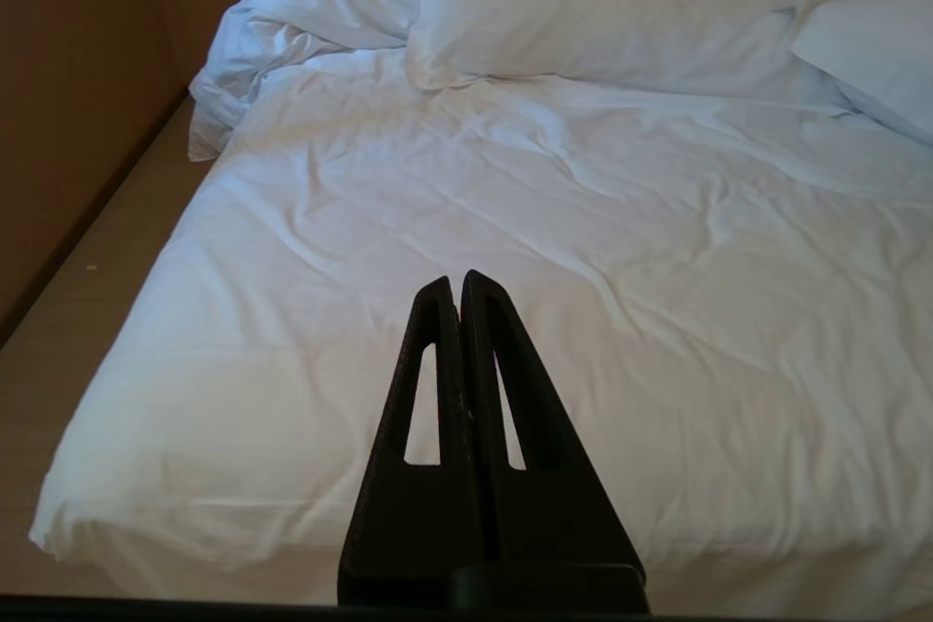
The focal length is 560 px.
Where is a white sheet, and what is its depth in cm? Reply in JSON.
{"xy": [715, 236], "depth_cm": 67.2}
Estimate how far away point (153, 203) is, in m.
1.895
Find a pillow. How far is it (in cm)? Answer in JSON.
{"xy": [673, 46], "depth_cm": 94.1}
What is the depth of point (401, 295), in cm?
60.5
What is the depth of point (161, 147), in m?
2.198
